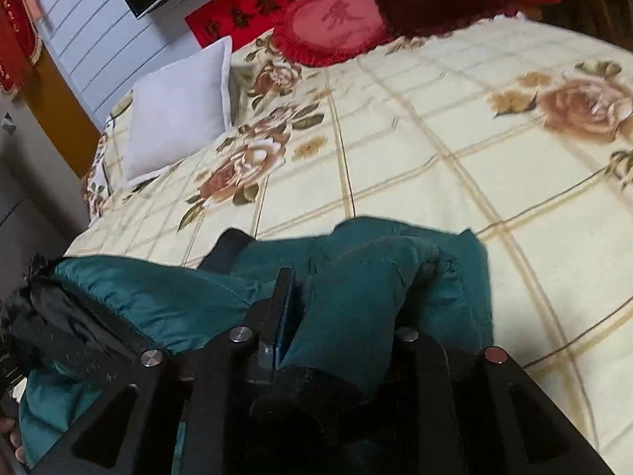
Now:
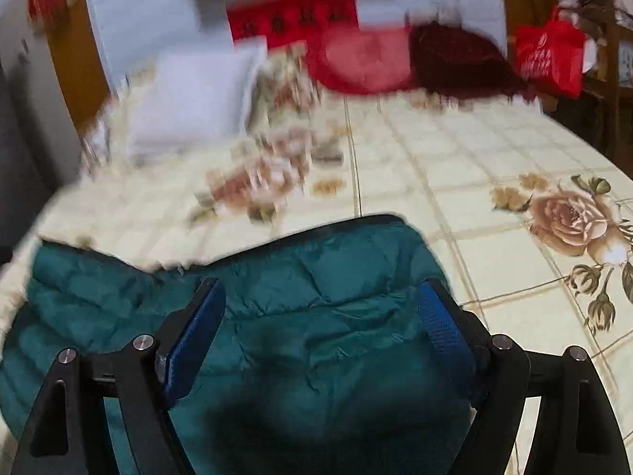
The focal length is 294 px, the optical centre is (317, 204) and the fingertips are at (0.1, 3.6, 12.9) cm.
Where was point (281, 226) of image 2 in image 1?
[265, 199]
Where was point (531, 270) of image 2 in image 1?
[559, 170]
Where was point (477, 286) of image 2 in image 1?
[496, 204]
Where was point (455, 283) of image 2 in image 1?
[465, 207]
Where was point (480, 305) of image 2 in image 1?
[505, 227]
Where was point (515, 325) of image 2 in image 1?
[558, 243]
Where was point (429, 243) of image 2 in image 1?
[425, 170]
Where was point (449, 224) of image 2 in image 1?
[447, 144]
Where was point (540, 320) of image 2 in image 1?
[587, 229]
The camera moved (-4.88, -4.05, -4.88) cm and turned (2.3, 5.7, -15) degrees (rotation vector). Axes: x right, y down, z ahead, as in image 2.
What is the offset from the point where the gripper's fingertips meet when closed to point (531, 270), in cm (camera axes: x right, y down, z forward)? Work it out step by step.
In image 1: (559, 170)
Lens distortion: too large to triangulate
Estimated depth ≈ 24.0 cm
Right of the camera ≈ 22.3 cm
Down from the camera ≈ 6.9 cm
Offset = (right, down, depth) − fingertips = (22.3, 6.9, 24.0) − (0.1, 3.6, 12.9) = (22.2, 3.3, 11.1) cm
Between the fingers? no
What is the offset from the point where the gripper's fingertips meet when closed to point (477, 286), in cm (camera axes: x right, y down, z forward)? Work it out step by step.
In image 1: (496, 204)
Lens distortion: too large to triangulate
Estimated depth ≈ 24.6 cm
Right of the camera ≈ 15.5 cm
Down from the camera ≈ 8.0 cm
Offset = (right, down, depth) − fingertips = (15.5, 8.0, 24.6) − (0.1, 3.6, 12.9) = (15.4, 4.4, 11.7) cm
Between the fingers? no
